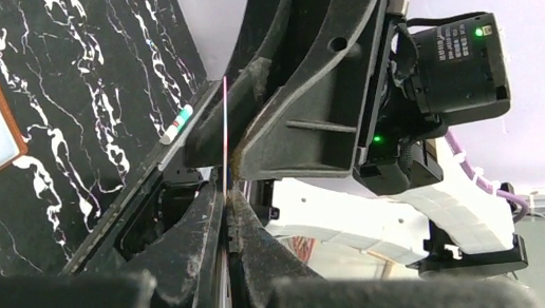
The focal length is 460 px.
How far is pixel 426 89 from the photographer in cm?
29.5

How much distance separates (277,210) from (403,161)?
0.183m

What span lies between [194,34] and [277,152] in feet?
1.852

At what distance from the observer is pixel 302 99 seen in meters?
0.209

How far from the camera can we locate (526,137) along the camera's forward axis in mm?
709

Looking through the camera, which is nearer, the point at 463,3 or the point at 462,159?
the point at 462,159

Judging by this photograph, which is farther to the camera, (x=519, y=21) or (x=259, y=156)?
(x=519, y=21)

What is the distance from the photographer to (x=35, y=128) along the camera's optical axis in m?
0.397

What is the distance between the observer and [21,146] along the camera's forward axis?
14.86 inches

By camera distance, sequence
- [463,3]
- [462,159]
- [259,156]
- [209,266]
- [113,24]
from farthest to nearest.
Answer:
[463,3] → [113,24] → [462,159] → [259,156] → [209,266]

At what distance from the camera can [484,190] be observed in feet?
1.551

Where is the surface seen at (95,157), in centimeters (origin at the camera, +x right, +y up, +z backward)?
(-18.8, -0.4, -46.8)

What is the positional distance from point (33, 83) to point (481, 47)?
0.364 meters

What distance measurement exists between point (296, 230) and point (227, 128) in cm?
34.3

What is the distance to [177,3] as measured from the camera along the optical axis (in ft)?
2.192

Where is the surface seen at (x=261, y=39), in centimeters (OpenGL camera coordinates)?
(-0.6, 5.6, -22.4)

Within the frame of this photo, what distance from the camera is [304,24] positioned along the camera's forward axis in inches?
9.25

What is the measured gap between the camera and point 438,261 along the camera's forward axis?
0.539 m

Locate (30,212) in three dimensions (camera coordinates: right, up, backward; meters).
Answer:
(-0.213, -0.052, -0.383)

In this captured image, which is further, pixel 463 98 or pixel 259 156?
pixel 463 98

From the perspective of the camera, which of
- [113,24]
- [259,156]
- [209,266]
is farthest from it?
[113,24]

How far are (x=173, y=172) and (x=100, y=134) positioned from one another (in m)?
0.134

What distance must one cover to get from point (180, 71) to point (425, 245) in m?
0.399
